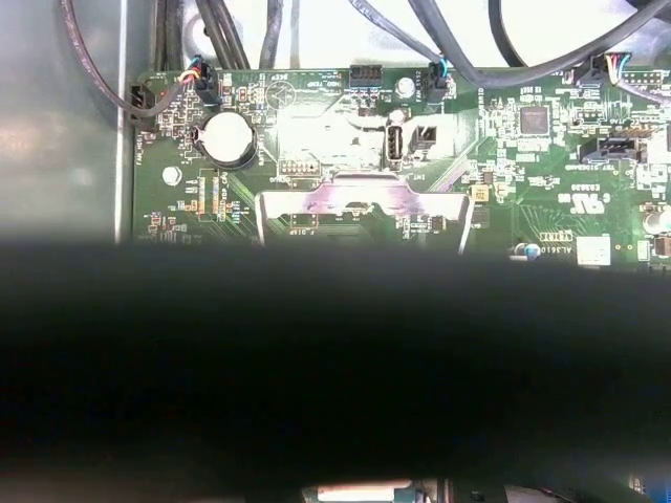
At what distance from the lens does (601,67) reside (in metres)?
0.15

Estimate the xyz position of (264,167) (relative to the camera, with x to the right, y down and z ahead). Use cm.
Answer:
(-2.7, -3.6, 16.7)

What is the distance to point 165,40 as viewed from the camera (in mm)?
184

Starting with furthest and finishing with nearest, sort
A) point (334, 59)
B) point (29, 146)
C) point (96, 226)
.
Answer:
point (334, 59) > point (96, 226) > point (29, 146)

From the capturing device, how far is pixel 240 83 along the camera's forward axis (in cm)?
16.9

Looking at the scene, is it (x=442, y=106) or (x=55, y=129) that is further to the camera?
(x=442, y=106)

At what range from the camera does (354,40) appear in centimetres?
18.2

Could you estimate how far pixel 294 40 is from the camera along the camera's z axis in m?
0.18

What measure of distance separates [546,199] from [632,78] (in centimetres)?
6.1

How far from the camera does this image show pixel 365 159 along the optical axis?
167 mm

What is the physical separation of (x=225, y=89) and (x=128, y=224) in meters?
0.07

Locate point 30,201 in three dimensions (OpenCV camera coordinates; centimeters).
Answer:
(-8.5, -1.5, 11.6)

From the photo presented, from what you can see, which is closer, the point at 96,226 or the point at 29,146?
the point at 29,146

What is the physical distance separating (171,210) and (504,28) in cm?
15.7

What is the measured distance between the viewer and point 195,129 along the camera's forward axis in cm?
16.3

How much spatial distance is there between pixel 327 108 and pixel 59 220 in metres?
0.11

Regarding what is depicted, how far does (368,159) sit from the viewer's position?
0.17 metres

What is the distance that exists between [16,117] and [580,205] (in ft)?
0.63

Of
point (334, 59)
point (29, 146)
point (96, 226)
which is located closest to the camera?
point (29, 146)

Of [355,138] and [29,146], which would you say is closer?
[29,146]

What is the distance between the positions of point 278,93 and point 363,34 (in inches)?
1.96

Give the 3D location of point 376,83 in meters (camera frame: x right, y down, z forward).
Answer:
(0.018, -0.069, 0.166)

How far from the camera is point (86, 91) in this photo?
0.14 meters
